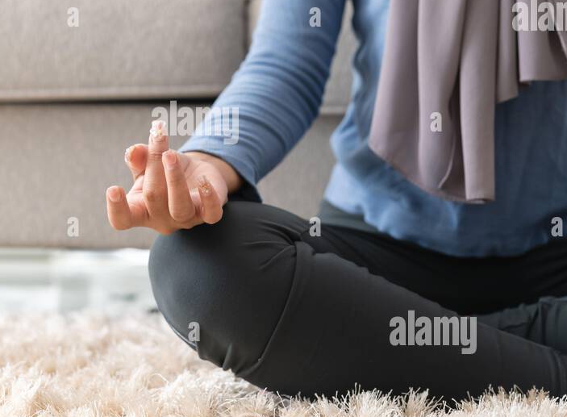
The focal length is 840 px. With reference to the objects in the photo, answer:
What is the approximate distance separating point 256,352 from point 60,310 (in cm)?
49

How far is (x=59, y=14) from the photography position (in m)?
1.00

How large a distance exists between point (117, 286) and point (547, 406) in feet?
2.47

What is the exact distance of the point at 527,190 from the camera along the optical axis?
2.68ft

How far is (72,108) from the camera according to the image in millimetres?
1059

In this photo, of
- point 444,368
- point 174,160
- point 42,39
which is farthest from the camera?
point 42,39

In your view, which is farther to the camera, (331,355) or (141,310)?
(141,310)

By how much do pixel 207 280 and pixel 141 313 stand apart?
0.44 meters

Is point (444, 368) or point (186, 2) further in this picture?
point (186, 2)

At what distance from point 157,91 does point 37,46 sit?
0.52 feet

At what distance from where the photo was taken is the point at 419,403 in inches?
26.2

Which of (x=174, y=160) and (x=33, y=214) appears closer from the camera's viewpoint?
(x=174, y=160)

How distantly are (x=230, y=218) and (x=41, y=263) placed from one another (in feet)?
2.97

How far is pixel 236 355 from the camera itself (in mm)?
661

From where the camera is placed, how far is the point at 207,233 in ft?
2.11

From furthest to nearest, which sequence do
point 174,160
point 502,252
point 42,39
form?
point 42,39 → point 502,252 → point 174,160

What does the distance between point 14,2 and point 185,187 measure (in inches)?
21.1

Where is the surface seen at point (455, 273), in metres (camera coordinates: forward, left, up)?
(0.80, -0.16, -0.06)

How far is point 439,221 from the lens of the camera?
810 millimetres

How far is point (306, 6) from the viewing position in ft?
2.68

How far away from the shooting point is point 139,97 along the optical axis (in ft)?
3.43

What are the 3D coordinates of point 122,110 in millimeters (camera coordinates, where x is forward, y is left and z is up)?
(1065, 209, 127)

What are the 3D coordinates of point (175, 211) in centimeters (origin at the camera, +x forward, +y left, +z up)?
(60, 8, 0)
